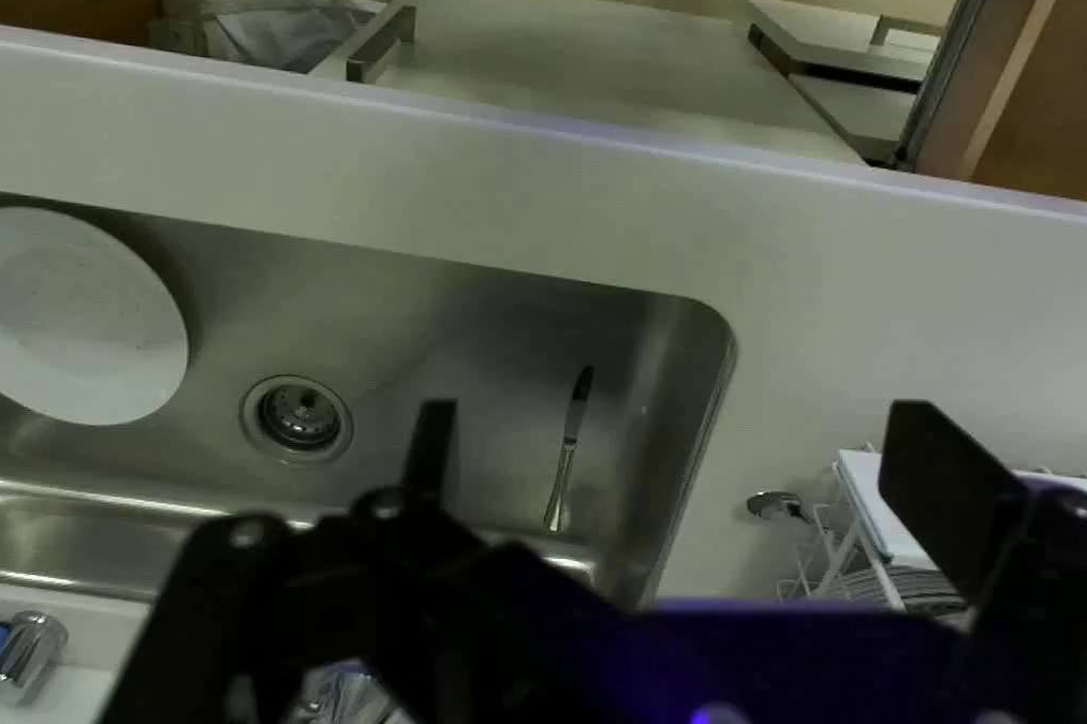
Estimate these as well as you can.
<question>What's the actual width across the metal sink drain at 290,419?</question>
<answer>0.113 meters.</answer>
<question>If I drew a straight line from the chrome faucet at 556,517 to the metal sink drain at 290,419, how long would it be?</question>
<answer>0.302 meters.</answer>
